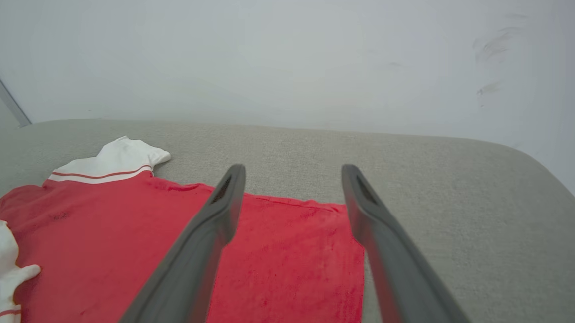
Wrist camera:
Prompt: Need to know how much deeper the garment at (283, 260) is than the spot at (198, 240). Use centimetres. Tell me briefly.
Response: Looks like 16.2 cm.

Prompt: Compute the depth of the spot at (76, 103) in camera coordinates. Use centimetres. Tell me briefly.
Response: About 79.1 cm.

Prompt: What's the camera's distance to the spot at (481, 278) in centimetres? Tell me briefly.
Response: The depth is 21.0 cm.

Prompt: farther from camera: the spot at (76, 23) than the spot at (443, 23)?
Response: yes

